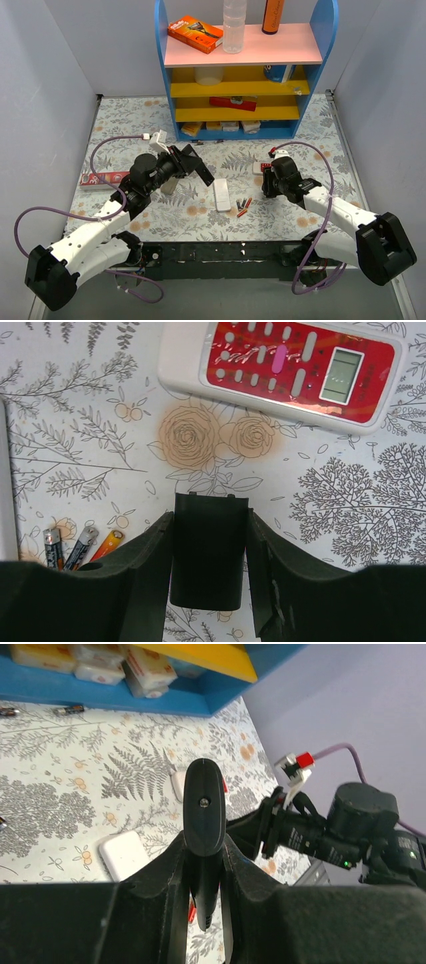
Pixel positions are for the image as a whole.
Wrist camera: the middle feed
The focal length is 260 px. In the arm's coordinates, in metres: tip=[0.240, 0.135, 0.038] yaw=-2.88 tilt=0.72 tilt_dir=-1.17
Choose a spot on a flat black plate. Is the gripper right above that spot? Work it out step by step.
Flat black plate: pixel (209, 558)
Going straight down, the gripper lands at: (210, 518)
Offset right in the picture ≈ 0.000 m
Offset up in the picture ≈ -0.018 m
Picture right, in the arm's axes = (cos(yaw), sin(yaw)) = (cos(-2.88), sin(-2.88)) = (-0.966, -0.259)
Picture up, in the arm's axes = (-sin(yaw), cos(yaw)) = (0.259, -0.966)
Move = offset right × picture right + offset up × picture up = 0.000 × (-0.966, -0.259) + (-0.018) × (0.259, -0.966) = (-0.005, 0.017) m
New position = tip + move = (0.240, 0.135) + (-0.005, 0.017) = (0.235, 0.152) m
Length of the move = √((-0.005)² + 0.017²) = 0.018 m
Lined up (within 0.02 m)? 0.018 < 0.02, so yes
